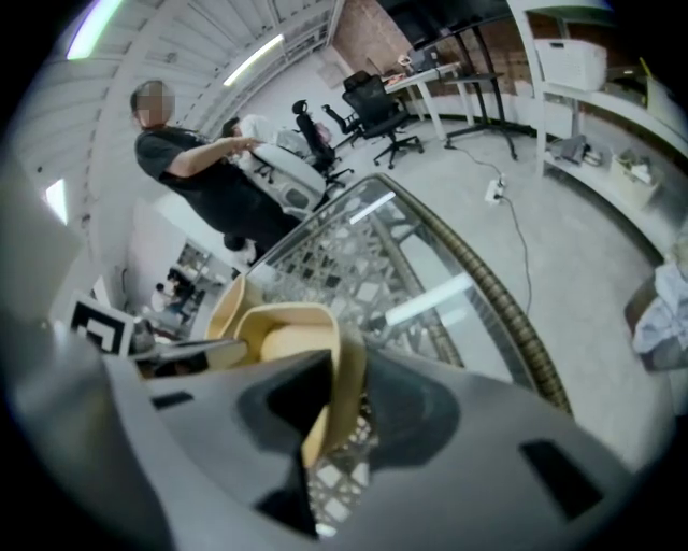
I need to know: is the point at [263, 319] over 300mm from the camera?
no
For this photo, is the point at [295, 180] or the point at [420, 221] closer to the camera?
point at [420, 221]
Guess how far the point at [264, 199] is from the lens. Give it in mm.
618
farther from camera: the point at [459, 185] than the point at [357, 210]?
yes
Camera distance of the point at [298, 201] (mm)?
731
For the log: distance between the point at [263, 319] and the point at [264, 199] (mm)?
624
